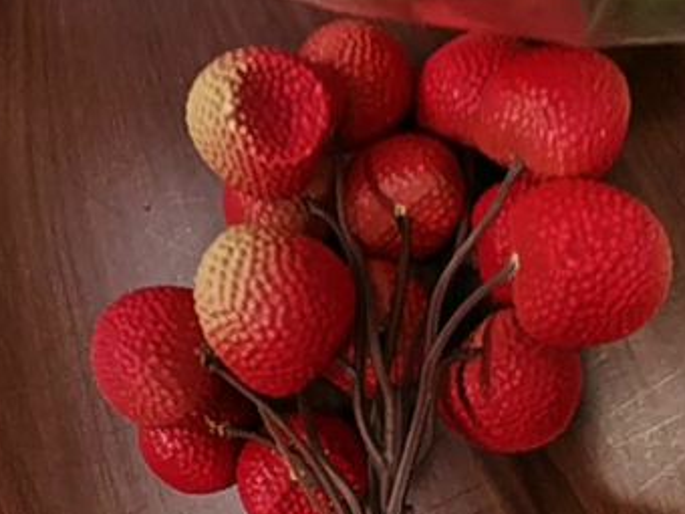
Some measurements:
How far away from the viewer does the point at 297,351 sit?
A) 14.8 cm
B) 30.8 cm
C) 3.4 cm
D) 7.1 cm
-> A
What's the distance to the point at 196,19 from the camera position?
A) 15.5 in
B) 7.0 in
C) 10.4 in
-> C
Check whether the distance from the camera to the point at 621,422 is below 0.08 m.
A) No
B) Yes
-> A
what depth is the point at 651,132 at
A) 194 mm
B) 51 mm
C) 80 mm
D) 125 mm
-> A
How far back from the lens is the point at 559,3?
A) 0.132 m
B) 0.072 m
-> A
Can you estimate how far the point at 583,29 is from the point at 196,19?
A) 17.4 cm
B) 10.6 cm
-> A
